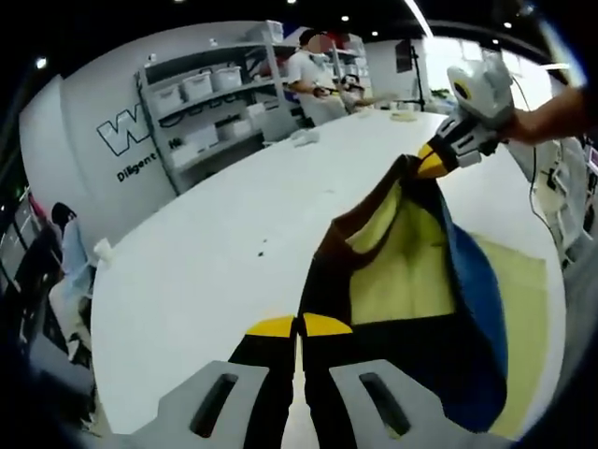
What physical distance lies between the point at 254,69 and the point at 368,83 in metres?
2.778

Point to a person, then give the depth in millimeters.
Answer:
[312, 79], 1260 millimeters

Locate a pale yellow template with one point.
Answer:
(525, 308)

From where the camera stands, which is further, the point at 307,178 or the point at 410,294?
the point at 307,178

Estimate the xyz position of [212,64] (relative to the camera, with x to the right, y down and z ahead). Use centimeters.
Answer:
(-116.2, -205.9, 173.1)

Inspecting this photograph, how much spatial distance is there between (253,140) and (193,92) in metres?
1.189

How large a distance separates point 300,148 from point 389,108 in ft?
4.397

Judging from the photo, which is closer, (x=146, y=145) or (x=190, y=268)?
(x=190, y=268)

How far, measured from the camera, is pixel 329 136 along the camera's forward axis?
0.926m

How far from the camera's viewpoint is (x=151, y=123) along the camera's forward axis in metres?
1.502

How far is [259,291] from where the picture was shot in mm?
276

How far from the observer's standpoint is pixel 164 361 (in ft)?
0.609

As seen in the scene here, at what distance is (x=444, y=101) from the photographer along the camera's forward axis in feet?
7.274

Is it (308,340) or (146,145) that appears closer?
(308,340)

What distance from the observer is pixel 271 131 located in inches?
76.00

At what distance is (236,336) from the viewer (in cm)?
22.1

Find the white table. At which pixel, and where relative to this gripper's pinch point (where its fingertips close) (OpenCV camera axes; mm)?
(215, 252), offset (-173, 6, 246)

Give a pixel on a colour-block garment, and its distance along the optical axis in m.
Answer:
(410, 280), 0.204 m

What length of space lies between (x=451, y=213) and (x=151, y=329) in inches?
23.61

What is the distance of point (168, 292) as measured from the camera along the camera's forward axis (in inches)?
11.81

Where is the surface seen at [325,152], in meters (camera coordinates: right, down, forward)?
(0.086, -0.267, 0.711)
